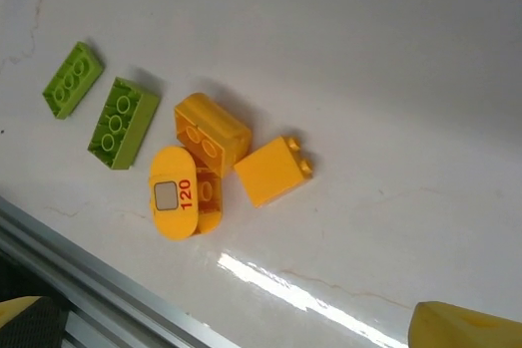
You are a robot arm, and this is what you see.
Is the outermost orange brick located at x=274, y=171 located on the left relative to the gripper in this image?
(a) No
(b) Yes
Answer:
(a)
how far is the outermost orange brick located at x=274, y=171 in front of gripper along the direction its pointing
(a) 148 millimetres
(b) 77 millimetres
(c) 285 millimetres
Answer:
(a)
